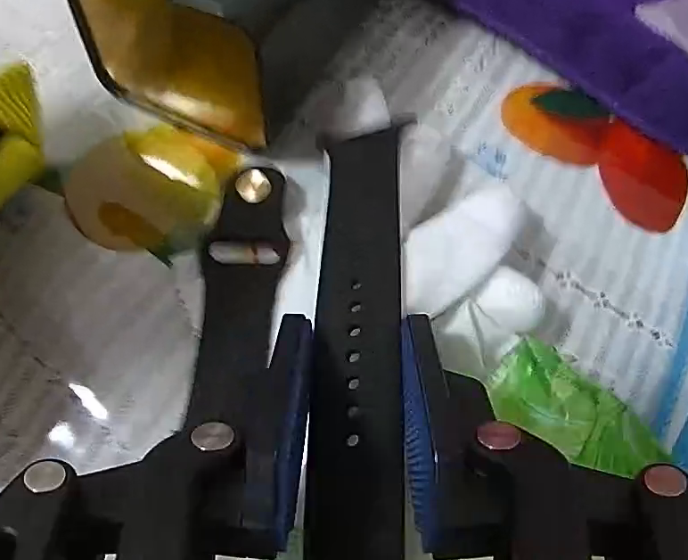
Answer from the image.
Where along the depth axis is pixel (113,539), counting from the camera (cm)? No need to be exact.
7
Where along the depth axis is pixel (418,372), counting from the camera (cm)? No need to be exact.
10
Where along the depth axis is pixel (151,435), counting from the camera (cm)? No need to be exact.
14
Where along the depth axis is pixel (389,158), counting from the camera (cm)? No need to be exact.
16
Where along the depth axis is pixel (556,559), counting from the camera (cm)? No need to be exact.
6
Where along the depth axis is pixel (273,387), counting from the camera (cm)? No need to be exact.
10
